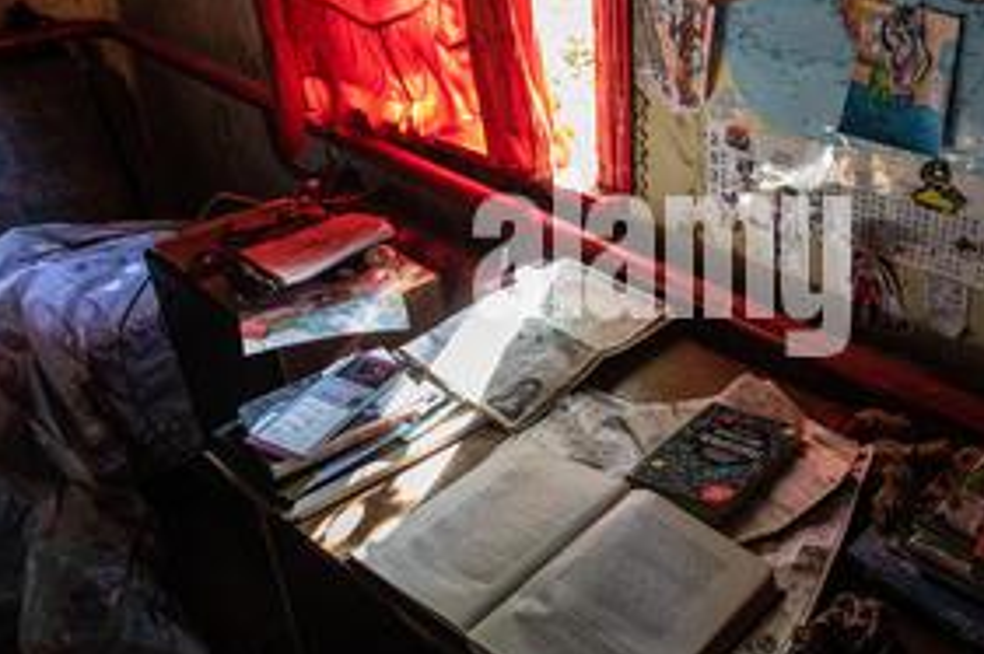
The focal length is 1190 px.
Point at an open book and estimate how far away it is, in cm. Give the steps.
Location: (576, 585)
Endpoints: (400, 526), (730, 645)
Size in the image = sqrt((730 - 400)^2 + (645 - 526)^2) = 351 px
Real size ≈ 34.7 cm
Depth = focal length * real size / size in the image = 1190 * 34.7 / 351 = 117.6 cm
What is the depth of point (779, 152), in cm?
149.2
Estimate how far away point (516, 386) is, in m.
1.457
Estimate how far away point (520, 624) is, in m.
1.138
